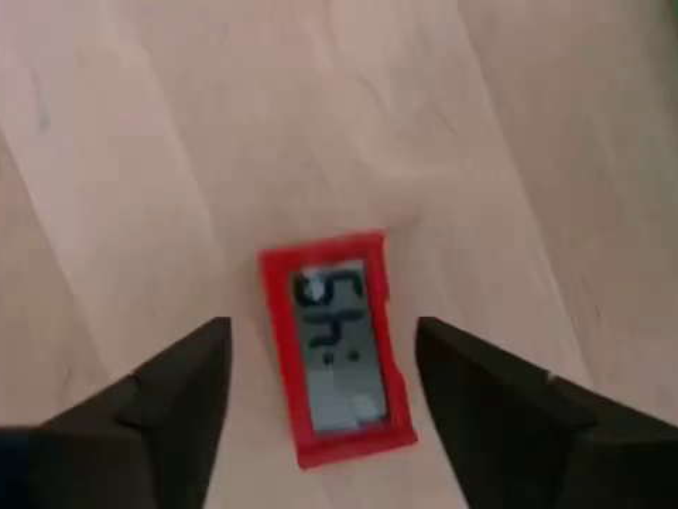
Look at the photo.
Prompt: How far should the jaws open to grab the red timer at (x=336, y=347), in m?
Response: 0.034 metres.

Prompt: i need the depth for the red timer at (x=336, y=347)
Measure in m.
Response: 0.135 metres.

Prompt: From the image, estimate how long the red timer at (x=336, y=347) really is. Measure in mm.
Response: 65 millimetres.

